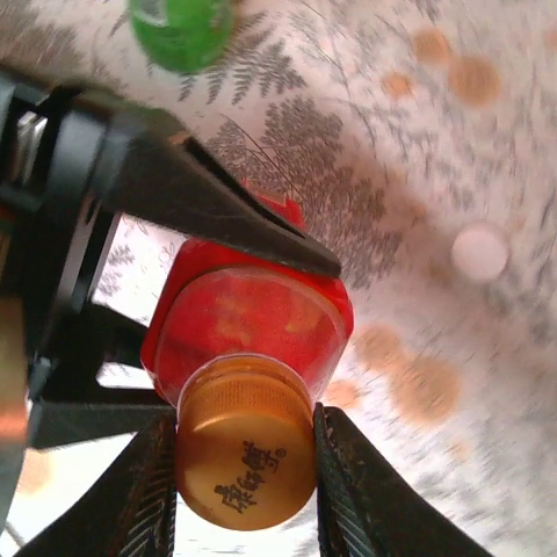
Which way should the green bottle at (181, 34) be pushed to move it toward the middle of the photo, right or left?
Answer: right
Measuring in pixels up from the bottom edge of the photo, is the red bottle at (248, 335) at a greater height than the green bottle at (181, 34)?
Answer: no
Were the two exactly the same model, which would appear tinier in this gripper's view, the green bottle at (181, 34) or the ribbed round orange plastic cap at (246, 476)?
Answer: the green bottle
